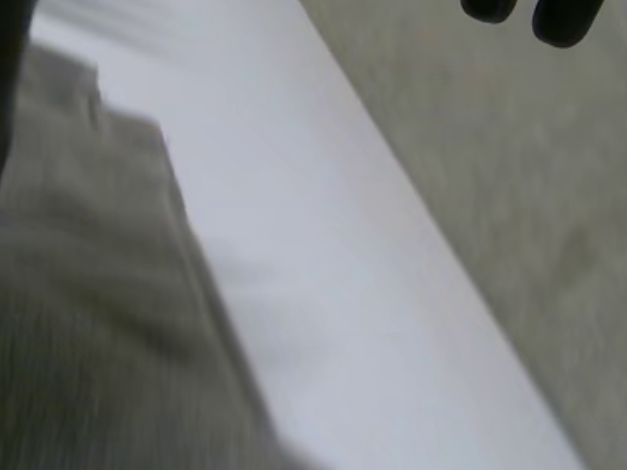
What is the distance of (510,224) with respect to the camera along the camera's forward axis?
2.190 feet

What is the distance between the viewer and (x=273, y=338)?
35.9cm

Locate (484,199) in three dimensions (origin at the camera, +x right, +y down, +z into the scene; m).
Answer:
(0.180, -0.038, 0.683)

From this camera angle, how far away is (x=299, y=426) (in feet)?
1.08

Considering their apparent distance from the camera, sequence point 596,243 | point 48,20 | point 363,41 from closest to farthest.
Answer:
point 48,20
point 596,243
point 363,41

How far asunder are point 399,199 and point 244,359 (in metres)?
0.37

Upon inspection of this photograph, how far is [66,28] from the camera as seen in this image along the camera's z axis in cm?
37.8

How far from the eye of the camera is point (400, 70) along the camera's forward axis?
2.443ft

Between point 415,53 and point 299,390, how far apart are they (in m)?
0.50

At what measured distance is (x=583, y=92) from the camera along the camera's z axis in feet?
2.07

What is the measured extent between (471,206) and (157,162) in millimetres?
416

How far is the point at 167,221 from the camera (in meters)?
0.34

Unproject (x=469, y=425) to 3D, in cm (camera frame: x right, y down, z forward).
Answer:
(11.2, 13.6, 47.9)

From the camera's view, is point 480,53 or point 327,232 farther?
point 480,53

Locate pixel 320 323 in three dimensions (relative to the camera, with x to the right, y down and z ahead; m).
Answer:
(0.004, 0.054, 0.404)

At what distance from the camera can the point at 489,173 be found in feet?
2.24

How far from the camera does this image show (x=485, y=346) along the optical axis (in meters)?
0.60

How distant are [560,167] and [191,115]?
15.39 inches

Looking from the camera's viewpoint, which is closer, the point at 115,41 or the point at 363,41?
the point at 115,41

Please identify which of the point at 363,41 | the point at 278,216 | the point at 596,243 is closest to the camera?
the point at 278,216

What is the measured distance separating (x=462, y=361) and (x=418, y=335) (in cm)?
6.4

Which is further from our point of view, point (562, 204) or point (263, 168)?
point (562, 204)

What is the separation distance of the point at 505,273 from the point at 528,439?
6.97 inches
